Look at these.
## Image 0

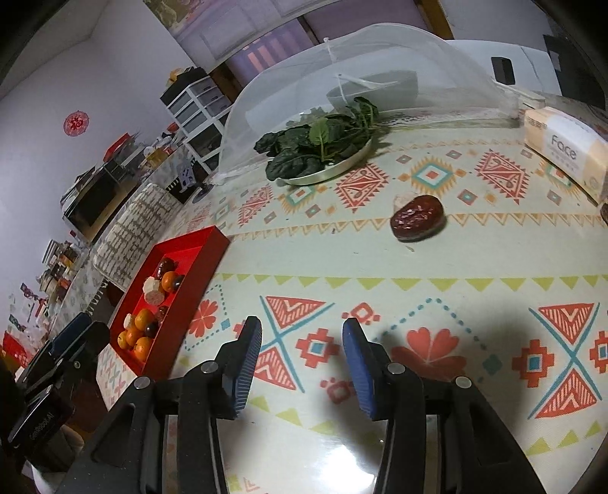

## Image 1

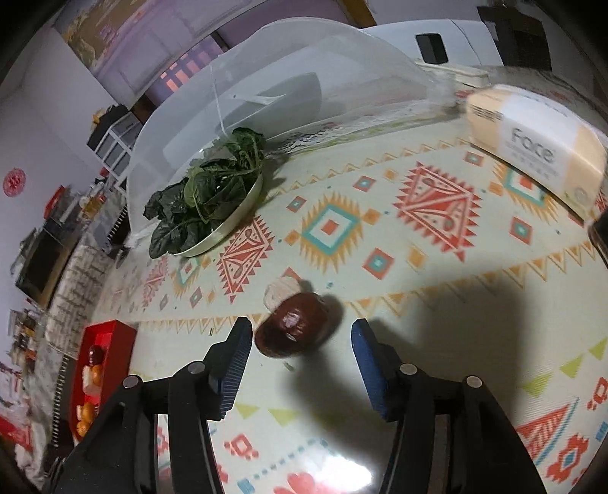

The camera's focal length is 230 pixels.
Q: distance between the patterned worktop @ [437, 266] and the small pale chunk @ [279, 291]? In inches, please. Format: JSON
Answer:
{"value_in": 4.1}
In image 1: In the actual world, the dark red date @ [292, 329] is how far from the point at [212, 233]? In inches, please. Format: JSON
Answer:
{"value_in": 6.3}
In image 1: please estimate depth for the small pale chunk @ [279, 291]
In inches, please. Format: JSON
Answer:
{"value_in": 6.1}
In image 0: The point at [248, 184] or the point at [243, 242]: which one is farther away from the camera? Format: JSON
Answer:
{"value": "point at [248, 184]"}
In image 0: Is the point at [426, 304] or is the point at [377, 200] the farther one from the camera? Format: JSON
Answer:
{"value": "point at [377, 200]"}
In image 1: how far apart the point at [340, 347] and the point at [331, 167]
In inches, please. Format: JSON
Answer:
{"value_in": 7.5}
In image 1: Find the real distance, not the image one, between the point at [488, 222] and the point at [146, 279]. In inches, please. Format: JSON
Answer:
{"value_in": 17.2}
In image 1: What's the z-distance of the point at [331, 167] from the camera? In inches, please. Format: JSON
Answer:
{"value_in": 9.5}
